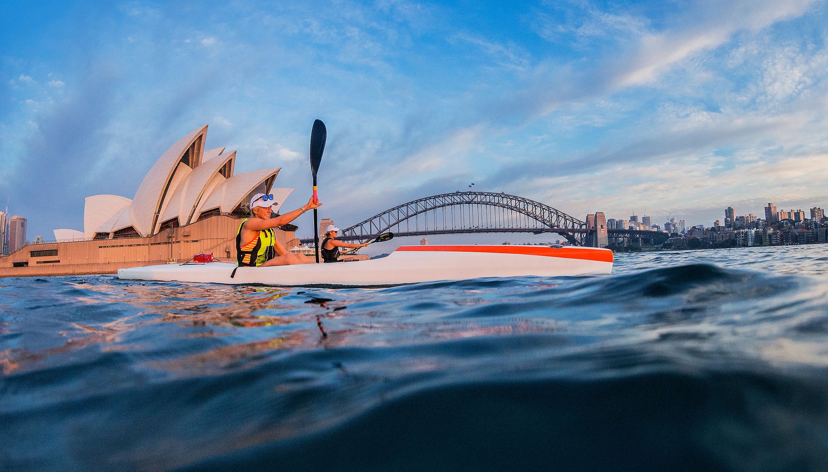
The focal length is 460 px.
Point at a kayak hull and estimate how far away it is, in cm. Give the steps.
Position in the image: (399, 265)
Endpoints: (118, 275), (611, 259)
Span in the image = sqrt((611 - 118)**2 + (275 - 259)**2) = 493 px
True span ~ 509.7 cm
Depth = focal length * true span / span in the image = 460 * 509.7 / 493 = 475.6 cm
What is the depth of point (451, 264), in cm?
461.8
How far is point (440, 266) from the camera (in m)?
4.621
